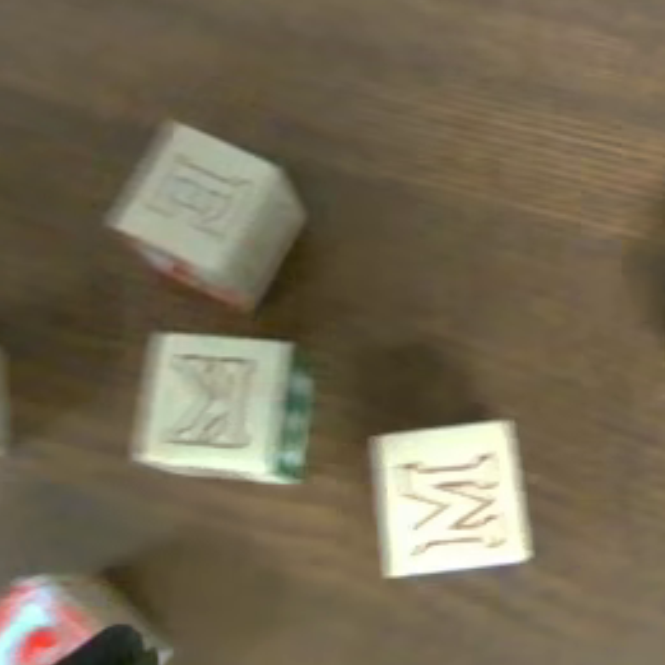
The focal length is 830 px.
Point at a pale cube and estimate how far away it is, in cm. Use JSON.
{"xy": [228, 388], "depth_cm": 18.6}
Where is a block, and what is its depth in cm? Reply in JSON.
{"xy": [449, 490], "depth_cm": 17.8}
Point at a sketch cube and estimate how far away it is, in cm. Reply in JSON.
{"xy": [210, 215], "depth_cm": 19.7}
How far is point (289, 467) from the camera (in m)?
0.196
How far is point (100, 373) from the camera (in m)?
0.221
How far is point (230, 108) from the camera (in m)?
0.238
